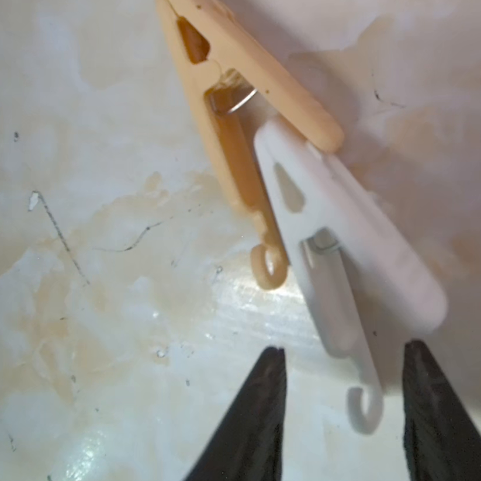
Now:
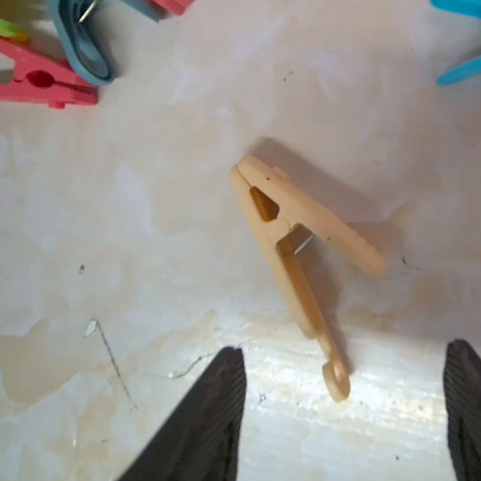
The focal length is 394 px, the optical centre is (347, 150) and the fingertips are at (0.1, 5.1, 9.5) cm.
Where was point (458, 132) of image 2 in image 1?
out of view
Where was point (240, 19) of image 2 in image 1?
out of view
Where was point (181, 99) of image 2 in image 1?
out of view
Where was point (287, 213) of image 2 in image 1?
[219, 54]
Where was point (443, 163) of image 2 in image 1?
out of view
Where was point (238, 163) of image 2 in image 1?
out of view
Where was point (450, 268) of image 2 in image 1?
[438, 100]
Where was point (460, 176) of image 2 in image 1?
out of view
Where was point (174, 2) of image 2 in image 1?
out of view
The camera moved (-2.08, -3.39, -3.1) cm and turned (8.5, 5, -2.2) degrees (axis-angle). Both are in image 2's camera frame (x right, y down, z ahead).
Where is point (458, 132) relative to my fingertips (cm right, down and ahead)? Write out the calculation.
In image 1: out of view, so can't triangulate
Estimated depth ~ 13.7 cm
Right of the camera = (x - centre x) * depth / focal length = (458 - 347) * 13.7 / 394 = 3.9 cm
Down from the camera = (y - centre y) * depth / focal length = (132 - 150) * 13.7 / 394 = -0.6 cm
Offset = (right, down, depth) - fingertips = (3.9, -0.6, 13.7) - (0.1, 5.1, 9.5) = (3.8, -5.7, 4.2) cm
Between the fingers? no
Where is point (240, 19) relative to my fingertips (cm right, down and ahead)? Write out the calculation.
In image 1: out of view, so can't triangulate
Estimated depth ~ 15.2 cm
Right of the camera ~ -4.1 cm
Down from the camera ~ -4.7 cm
Offset = (right, down, depth) - fingertips = (-4.1, -4.7, 15.2) - (0.1, 5.1, 9.5) = (-4.2, -9.8, 5.7) cm
Between the fingers? no
